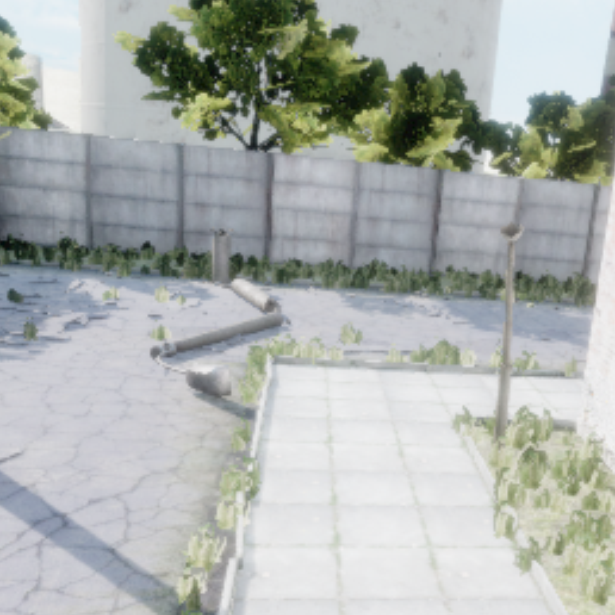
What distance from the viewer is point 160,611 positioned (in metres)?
6.92

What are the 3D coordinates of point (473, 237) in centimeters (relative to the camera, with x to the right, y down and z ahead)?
(611, -249, 2702)

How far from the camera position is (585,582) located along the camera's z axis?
7.20 m

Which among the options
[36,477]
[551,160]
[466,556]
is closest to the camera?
[466,556]

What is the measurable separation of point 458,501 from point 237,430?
10.9 ft

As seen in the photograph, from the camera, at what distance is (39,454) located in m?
10.3

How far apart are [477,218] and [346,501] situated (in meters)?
19.4

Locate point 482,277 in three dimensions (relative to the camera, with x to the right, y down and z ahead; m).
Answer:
(6.35, -1.03, 26.50)

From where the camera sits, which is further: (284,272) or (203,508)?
(284,272)

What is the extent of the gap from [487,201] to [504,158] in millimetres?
5135

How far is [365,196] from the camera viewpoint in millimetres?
26913

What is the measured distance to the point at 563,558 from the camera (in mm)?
7828

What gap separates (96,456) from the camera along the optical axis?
10.3 metres

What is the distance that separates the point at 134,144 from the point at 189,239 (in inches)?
135

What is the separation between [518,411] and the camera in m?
12.1

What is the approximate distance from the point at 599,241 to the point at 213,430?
20.3m

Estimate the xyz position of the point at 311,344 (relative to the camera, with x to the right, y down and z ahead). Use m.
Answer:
(0.21, 0.83, 16.56)

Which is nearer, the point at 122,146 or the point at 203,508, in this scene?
the point at 203,508

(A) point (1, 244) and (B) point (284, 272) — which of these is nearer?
(B) point (284, 272)

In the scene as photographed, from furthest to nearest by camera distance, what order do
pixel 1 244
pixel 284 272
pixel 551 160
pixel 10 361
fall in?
pixel 551 160 → pixel 1 244 → pixel 284 272 → pixel 10 361

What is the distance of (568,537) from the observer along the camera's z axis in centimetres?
808

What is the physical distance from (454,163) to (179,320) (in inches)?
768

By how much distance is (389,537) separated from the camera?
8.27m
